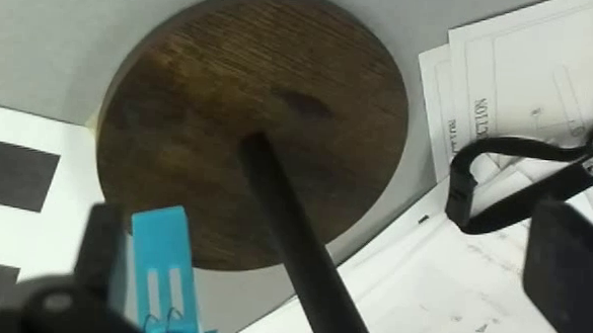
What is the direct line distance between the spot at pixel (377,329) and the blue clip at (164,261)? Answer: 10.3 in
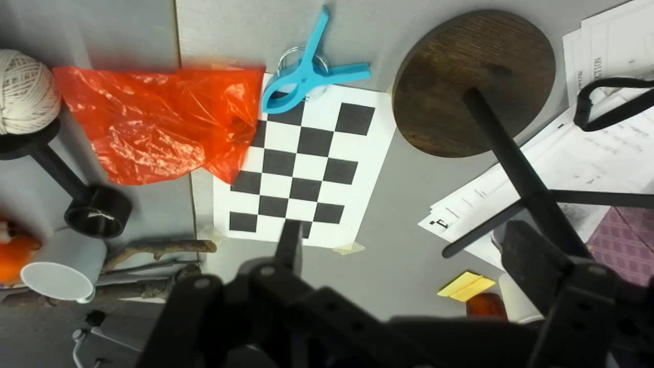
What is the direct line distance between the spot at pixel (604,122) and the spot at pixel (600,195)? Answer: 7.8 in
